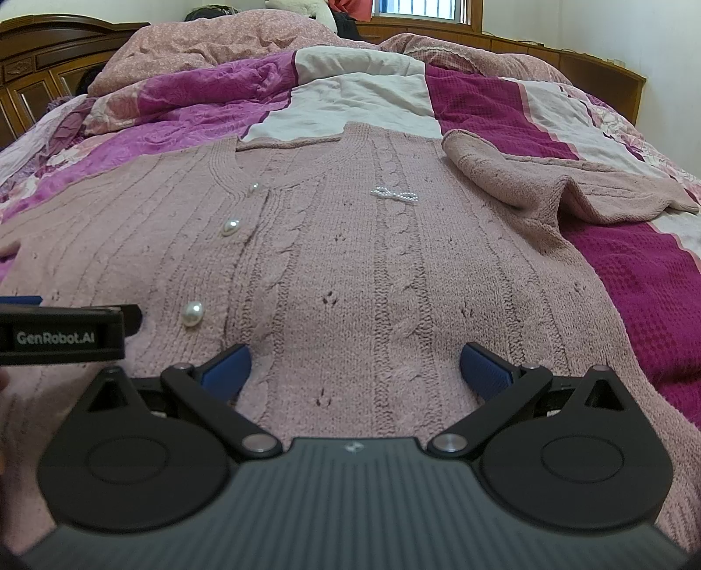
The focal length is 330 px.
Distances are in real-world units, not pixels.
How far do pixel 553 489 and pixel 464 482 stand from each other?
0.016m

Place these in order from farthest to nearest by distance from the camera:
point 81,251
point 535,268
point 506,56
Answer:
point 506,56 → point 81,251 → point 535,268

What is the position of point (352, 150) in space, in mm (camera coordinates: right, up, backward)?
(-4, 126, -323)

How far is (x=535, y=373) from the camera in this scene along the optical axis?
0.079m

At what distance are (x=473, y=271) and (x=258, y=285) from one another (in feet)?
0.378

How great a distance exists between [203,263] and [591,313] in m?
0.215

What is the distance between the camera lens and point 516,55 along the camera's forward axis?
0.758 meters

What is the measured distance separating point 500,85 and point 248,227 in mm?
552

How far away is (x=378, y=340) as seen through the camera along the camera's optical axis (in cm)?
13.7

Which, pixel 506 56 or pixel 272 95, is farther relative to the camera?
pixel 506 56

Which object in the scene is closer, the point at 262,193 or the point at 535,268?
the point at 535,268

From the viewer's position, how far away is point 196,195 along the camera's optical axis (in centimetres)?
26.4

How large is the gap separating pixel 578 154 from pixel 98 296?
1.750 feet

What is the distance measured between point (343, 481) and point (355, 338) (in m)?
0.092

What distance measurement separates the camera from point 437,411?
112 millimetres

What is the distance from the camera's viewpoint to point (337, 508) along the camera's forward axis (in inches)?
1.59

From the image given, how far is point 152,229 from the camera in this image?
0.214 meters

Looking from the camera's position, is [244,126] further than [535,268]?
Yes

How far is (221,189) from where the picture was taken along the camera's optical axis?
0.272 meters

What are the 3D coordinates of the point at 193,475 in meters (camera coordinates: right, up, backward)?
(-0.028, -0.035, -0.043)

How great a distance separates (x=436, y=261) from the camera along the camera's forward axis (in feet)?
0.584

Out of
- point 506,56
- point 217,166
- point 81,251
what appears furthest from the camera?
point 506,56

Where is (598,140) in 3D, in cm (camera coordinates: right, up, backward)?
(41.2, 22.3, -40.7)
